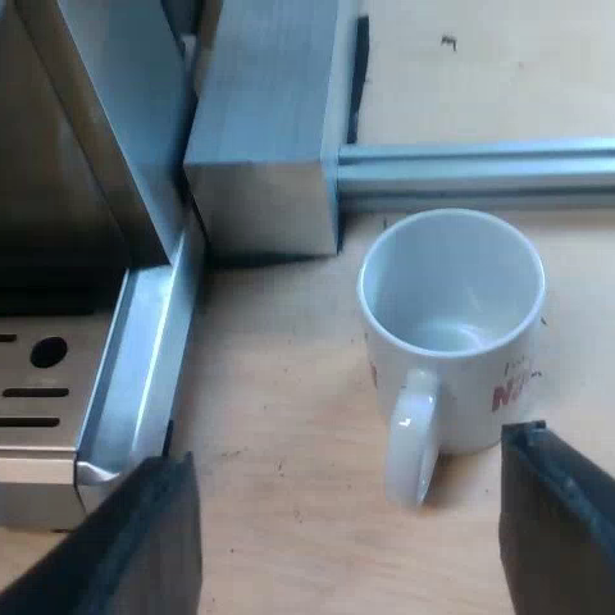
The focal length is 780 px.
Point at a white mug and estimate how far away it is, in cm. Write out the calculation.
Position in the image: (455, 320)
Edges: (438, 211), (477, 451)
Size in pixels = sqrt((477 - 438)^2 + (451 - 211)^2) = 243 px
Actual size: about 12.1 cm
Depth = focal length * actual size / size in pixels = 780 * 12.1 / 243 = 38.8 cm
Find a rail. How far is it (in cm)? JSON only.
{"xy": [519, 167], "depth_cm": 45.9}
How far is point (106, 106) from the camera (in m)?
0.351
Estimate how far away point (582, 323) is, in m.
0.429
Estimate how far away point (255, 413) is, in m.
0.422
